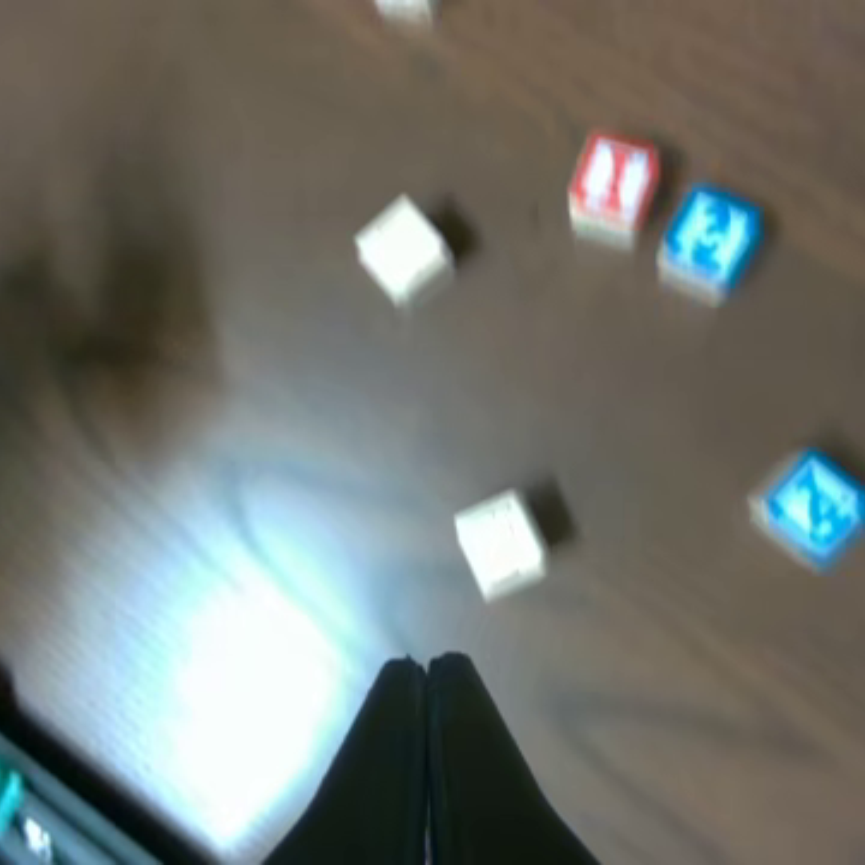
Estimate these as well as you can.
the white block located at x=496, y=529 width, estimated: 0.031 meters
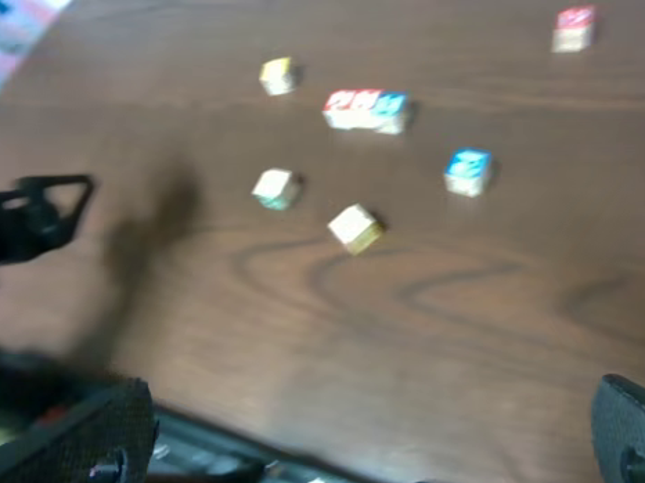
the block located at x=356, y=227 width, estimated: 0.039 meters
